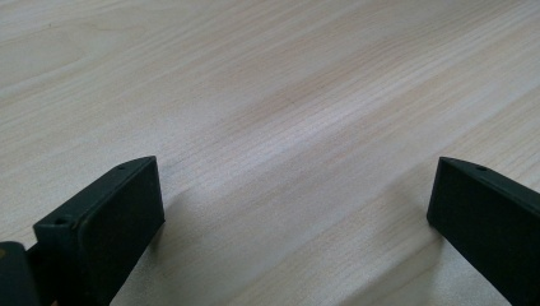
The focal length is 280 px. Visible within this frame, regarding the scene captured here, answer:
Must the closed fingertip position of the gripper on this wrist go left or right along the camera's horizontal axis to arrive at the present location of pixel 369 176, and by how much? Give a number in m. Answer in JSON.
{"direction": "right", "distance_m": 0.029}

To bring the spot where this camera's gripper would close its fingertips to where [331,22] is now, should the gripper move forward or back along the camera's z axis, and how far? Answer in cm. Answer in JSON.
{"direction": "forward", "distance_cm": 2.9}

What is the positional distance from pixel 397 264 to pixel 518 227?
0.130 feet

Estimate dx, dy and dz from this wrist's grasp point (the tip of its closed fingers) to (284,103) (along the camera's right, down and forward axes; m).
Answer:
(-0.003, -0.029, 0.007)

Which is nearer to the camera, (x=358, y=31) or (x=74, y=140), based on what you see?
(x=74, y=140)

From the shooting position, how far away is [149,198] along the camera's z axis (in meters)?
0.078

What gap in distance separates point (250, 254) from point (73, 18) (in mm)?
150

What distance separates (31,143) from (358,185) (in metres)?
0.132

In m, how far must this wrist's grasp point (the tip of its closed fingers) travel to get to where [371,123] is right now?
0.039

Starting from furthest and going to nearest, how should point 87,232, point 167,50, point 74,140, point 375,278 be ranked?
point 167,50 → point 74,140 → point 375,278 → point 87,232

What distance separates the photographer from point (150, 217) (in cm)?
7.9

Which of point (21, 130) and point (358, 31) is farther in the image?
point (358, 31)

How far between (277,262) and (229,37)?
10.6cm

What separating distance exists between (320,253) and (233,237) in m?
0.030

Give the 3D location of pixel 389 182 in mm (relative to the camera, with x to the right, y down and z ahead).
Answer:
(46, 11, 106)

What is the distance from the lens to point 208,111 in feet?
0.389

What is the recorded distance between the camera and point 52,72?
12.8 cm

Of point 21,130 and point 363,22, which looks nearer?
point 21,130

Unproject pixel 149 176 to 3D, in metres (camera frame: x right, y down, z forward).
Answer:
(-0.034, 0.007, 0.078)

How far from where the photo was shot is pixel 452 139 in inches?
4.48

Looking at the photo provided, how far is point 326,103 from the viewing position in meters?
0.121

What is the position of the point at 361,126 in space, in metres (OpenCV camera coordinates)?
(0.038, -0.011, 0.116)

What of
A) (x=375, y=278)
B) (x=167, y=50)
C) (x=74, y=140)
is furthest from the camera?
(x=167, y=50)

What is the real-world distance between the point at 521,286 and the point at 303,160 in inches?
2.75

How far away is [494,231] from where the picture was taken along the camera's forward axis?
0.221 ft

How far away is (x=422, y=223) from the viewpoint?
0.325 feet

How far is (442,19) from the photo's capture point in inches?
5.64
